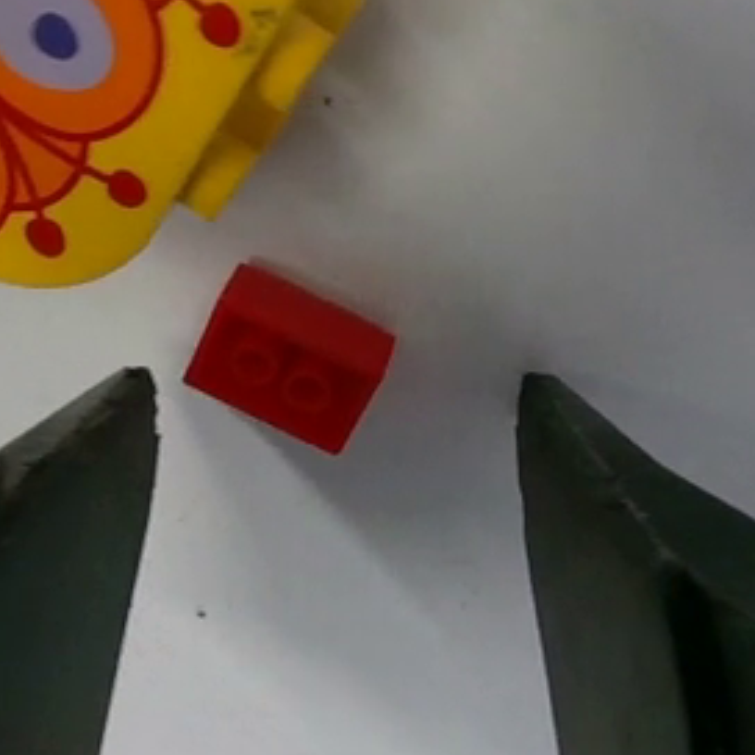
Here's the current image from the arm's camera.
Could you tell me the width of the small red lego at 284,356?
2.3 cm
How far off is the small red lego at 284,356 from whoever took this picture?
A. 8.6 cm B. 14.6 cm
B
